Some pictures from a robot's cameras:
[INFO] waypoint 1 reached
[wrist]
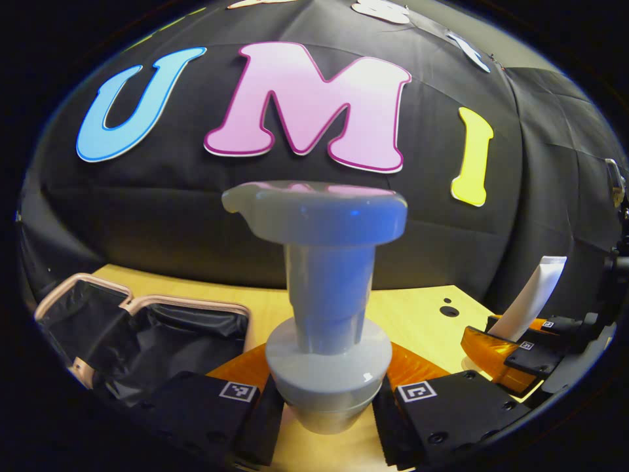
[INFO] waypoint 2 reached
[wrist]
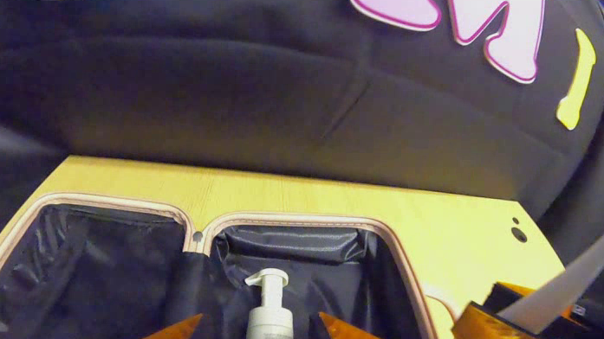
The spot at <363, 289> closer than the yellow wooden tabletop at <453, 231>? Yes
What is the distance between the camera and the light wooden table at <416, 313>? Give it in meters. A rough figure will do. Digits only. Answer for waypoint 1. 0.42
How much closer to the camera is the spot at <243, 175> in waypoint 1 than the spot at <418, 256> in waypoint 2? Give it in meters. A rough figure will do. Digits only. 0.07
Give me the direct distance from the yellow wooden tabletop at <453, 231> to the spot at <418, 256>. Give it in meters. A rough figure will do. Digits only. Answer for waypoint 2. 0.13
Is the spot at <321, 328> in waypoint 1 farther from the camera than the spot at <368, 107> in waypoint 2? No
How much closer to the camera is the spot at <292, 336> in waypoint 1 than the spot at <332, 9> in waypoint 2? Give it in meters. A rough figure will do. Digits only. 0.16
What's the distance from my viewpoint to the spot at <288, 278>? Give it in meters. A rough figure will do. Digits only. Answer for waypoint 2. 0.30
